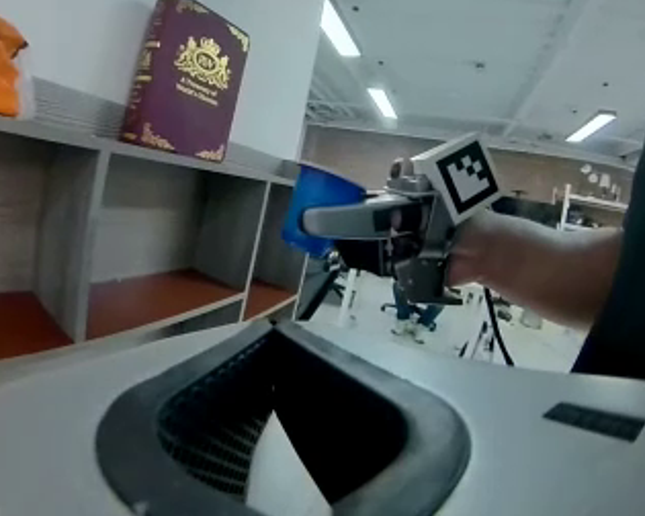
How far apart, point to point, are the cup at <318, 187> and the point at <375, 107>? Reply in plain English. I'd say 194.6 inches.
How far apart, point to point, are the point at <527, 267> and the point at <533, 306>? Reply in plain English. I'd say 1.8 inches.
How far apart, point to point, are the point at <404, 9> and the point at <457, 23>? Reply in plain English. I'd say 20.1 inches.
